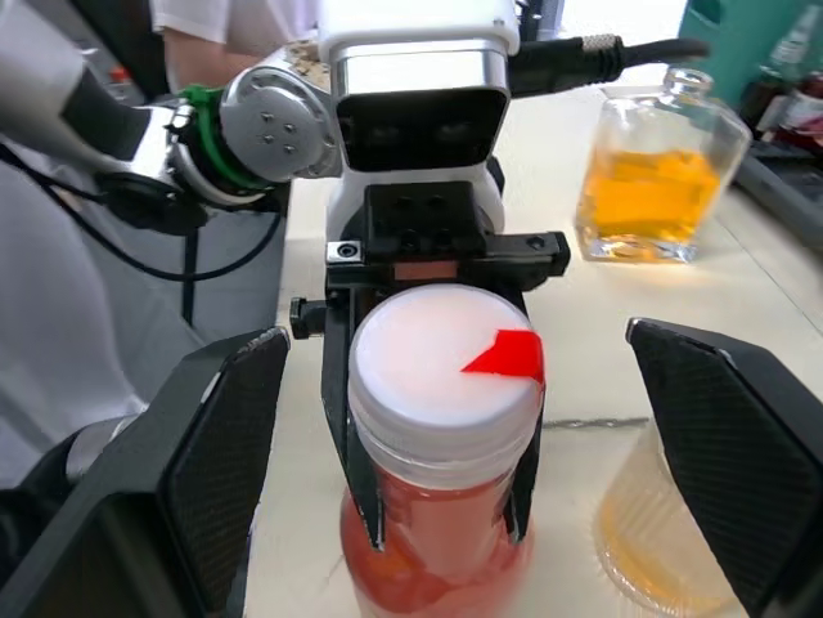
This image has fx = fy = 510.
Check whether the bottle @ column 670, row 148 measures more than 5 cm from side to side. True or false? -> true
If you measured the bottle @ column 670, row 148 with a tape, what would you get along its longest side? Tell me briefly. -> I'd guess 14.2 cm.
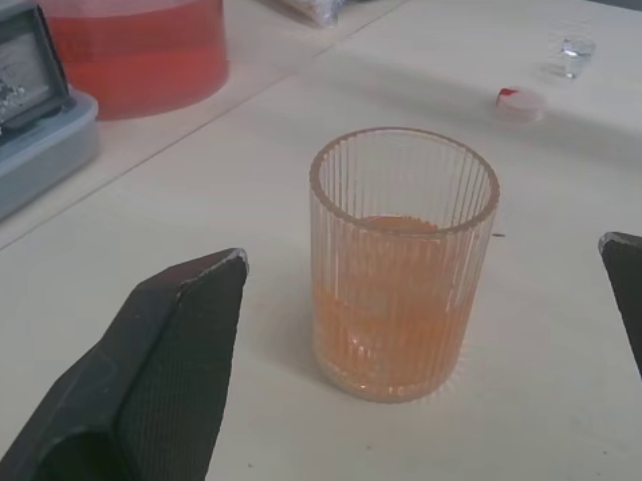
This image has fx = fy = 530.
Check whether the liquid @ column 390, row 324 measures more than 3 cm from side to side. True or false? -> true
